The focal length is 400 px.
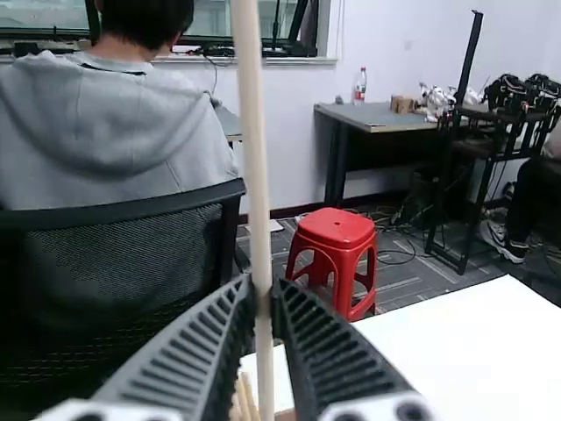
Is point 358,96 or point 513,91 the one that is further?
point 358,96

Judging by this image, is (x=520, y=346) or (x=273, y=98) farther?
(x=273, y=98)

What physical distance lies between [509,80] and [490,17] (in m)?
0.903

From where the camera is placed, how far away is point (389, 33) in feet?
7.436

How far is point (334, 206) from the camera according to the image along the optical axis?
8.084ft

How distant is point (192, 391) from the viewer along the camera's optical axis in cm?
8.5

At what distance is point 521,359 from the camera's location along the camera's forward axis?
48.8 centimetres

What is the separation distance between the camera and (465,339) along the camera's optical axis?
510 mm

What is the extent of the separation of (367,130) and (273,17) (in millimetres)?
892

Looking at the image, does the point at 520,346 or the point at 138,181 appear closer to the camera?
the point at 520,346

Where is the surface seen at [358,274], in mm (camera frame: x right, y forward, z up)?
(343, 1578, -276)

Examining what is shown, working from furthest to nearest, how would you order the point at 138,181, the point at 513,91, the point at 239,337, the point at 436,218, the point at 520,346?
the point at 436,218 → the point at 513,91 → the point at 138,181 → the point at 520,346 → the point at 239,337

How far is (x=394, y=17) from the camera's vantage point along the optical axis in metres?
2.231

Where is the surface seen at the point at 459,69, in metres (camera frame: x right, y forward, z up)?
(1.172, 2.492, 0.842)

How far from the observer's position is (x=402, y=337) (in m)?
0.507

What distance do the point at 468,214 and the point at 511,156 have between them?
598mm

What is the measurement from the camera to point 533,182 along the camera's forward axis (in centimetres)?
180.6

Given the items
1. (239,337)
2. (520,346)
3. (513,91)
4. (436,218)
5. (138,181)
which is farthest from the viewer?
(436,218)

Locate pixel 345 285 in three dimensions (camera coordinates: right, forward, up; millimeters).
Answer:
(261, 1398, -281)

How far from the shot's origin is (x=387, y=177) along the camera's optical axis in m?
2.520

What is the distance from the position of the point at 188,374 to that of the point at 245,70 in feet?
0.240

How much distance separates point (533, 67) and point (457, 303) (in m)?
2.603

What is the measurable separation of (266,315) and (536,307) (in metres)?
0.585
